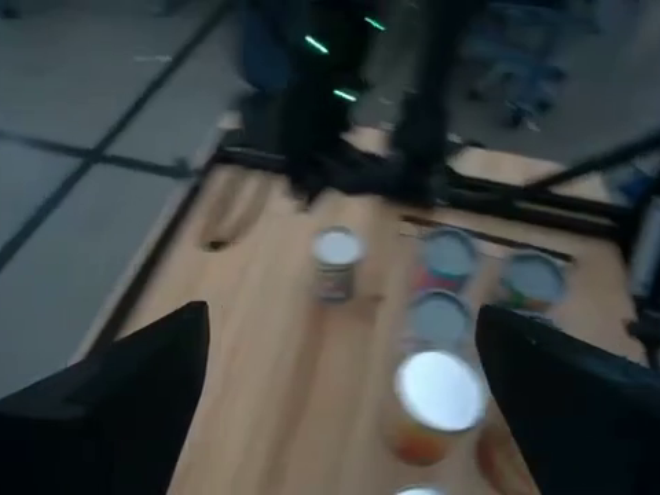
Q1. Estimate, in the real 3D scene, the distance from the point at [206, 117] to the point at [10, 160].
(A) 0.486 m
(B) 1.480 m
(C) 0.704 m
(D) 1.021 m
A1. D

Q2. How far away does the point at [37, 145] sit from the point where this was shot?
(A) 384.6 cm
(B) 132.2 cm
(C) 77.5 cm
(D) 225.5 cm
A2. D

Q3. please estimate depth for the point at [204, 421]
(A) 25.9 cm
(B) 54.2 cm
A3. B

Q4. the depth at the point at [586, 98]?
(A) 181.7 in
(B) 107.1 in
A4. B

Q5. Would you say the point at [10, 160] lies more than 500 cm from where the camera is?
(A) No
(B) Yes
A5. A

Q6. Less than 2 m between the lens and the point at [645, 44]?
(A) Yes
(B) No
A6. B

